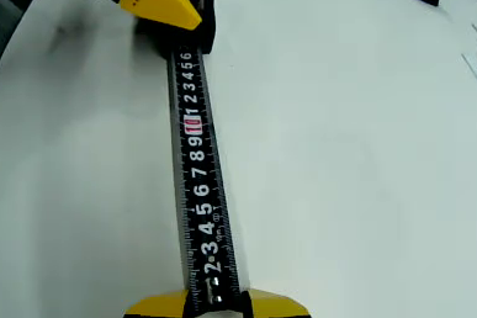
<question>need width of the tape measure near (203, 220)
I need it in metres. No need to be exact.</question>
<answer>0.02 metres</answer>
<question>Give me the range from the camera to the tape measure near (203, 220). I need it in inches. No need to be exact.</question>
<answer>5 inches</answer>
